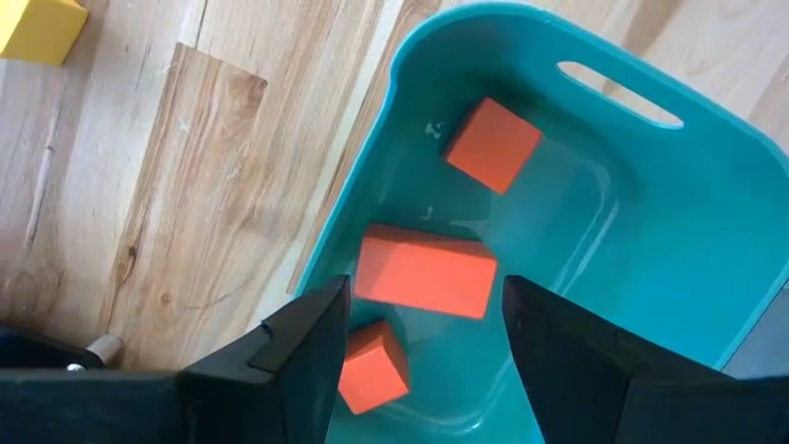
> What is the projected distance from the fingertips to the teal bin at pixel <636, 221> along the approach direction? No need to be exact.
8 cm
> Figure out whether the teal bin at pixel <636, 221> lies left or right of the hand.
Right
